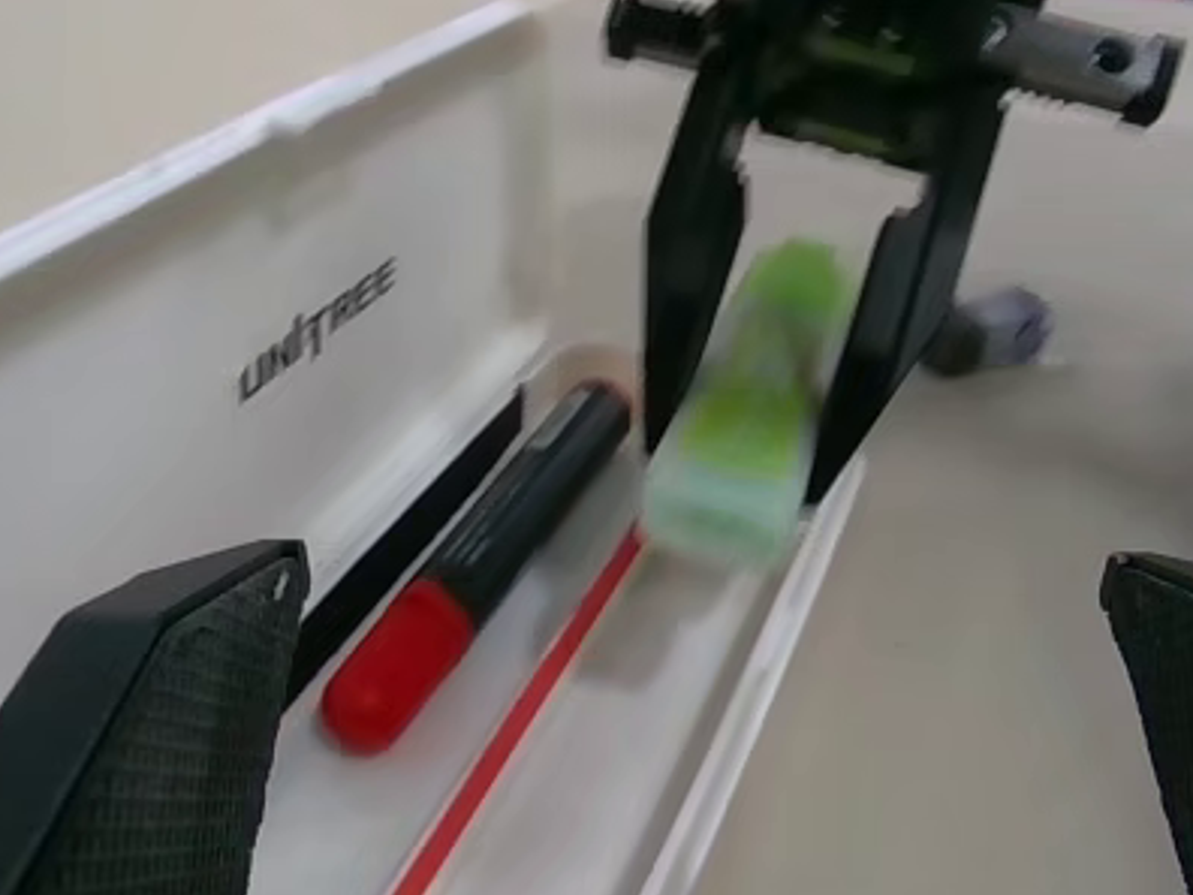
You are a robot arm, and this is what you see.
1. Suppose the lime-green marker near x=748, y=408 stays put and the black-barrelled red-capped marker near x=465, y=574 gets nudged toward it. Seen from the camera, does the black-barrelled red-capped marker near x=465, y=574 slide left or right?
right
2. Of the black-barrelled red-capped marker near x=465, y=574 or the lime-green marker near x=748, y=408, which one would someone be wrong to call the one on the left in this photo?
the lime-green marker
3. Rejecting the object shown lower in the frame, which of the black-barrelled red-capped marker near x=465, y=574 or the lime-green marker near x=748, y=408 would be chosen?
the lime-green marker
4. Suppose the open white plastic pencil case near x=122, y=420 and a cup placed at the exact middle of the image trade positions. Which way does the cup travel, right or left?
left
